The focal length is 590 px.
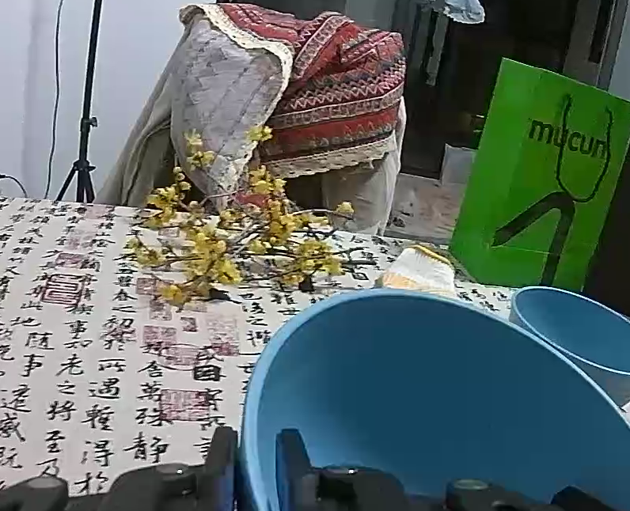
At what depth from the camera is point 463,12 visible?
8.394ft

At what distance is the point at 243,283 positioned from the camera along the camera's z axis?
1.915ft

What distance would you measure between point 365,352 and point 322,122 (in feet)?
3.316

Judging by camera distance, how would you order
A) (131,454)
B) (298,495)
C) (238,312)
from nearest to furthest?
(298,495)
(131,454)
(238,312)

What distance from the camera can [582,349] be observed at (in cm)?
54.0

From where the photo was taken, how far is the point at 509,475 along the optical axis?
203mm

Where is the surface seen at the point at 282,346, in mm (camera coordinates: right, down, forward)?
(-9, 24, 159)

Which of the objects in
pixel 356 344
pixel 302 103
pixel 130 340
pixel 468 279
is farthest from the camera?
pixel 302 103

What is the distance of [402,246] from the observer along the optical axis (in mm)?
775

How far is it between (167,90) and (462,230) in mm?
738

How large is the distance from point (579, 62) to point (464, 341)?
413.1 cm

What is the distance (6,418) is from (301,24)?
1012 millimetres

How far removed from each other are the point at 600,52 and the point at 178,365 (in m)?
3.946

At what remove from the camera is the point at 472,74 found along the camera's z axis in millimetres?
3570

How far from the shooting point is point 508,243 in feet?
2.325

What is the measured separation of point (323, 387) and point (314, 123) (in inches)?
40.10

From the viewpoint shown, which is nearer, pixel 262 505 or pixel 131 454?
pixel 262 505

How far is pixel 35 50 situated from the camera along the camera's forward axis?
1660 millimetres

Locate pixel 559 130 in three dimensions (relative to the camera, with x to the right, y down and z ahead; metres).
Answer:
(0.292, -0.150, 0.655)

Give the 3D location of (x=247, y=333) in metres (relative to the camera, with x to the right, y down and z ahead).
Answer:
(-0.057, 0.066, 0.498)

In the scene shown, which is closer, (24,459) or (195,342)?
(24,459)

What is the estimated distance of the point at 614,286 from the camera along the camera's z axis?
2.423 feet

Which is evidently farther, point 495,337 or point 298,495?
point 495,337
